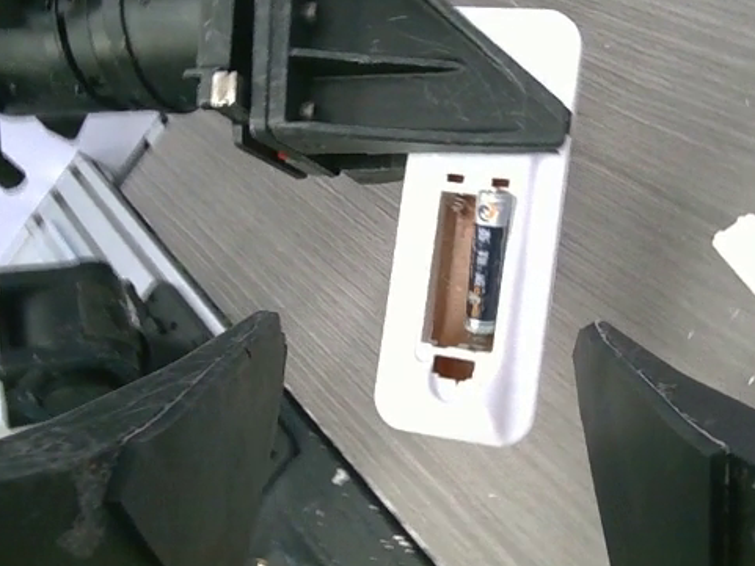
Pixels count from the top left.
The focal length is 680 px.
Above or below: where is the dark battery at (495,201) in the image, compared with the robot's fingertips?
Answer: The dark battery at (495,201) appears above the robot's fingertips in the image.
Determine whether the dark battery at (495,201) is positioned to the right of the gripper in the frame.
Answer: yes
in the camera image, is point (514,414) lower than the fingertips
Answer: Yes.
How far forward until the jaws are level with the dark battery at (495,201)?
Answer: To be level with the dark battery at (495,201), the gripper must still advance 2.2 inches.
